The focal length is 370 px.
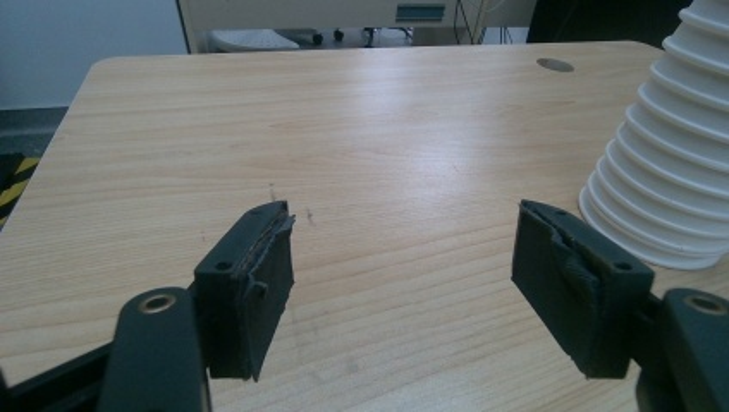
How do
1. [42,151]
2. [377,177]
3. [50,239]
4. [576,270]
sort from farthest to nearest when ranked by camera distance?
[42,151]
[377,177]
[50,239]
[576,270]

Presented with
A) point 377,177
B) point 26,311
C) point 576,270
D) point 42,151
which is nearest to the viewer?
point 576,270

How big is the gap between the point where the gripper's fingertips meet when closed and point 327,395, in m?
0.09

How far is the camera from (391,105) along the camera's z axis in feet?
1.20

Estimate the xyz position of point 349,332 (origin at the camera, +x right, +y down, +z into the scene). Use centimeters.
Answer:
(-0.7, 6.0, 17.9)

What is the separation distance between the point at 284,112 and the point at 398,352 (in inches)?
9.54

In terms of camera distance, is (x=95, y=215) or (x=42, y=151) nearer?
(x=95, y=215)

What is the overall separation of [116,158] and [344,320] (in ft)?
0.69

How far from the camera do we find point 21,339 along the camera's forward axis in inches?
6.43

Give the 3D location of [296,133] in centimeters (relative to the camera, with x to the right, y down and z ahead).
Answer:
(-5.7, -6.2, 31.4)

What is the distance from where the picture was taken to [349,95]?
1.237 ft

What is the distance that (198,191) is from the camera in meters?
0.25

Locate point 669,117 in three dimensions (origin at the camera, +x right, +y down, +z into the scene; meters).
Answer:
(0.156, -0.046, 0.190)

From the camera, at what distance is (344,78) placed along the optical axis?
16.08 inches

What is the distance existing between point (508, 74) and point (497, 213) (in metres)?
0.28

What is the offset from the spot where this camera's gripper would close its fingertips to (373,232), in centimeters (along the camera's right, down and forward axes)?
(-0.4, 0.9, 11.7)

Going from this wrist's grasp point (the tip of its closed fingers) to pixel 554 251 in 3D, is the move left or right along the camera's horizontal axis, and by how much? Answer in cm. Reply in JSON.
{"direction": "right", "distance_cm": 3.3}

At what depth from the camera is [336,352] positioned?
0.558 feet

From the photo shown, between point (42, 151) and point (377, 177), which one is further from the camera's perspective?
point (42, 151)

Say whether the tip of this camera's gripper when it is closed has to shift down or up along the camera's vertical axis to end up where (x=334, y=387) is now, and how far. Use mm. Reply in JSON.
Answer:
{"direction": "down", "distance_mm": 70}

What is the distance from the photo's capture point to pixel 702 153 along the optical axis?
0.19 meters

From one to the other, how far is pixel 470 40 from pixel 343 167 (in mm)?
1602

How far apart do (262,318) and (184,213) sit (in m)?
0.18

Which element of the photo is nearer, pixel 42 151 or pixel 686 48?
pixel 686 48

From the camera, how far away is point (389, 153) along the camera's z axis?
30.0 cm

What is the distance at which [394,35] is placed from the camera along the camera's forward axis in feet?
7.49

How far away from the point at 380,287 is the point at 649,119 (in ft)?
0.57
